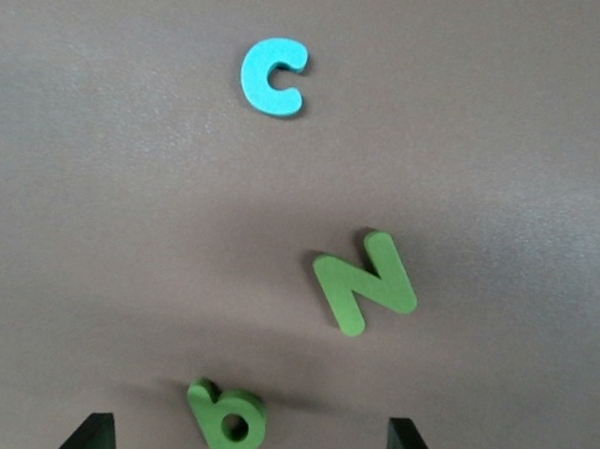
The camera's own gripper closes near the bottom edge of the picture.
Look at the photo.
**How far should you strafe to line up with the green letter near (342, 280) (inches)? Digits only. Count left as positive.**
-1.3

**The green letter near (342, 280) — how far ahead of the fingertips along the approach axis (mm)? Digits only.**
7

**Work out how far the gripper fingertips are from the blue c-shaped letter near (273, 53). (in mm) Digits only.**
133

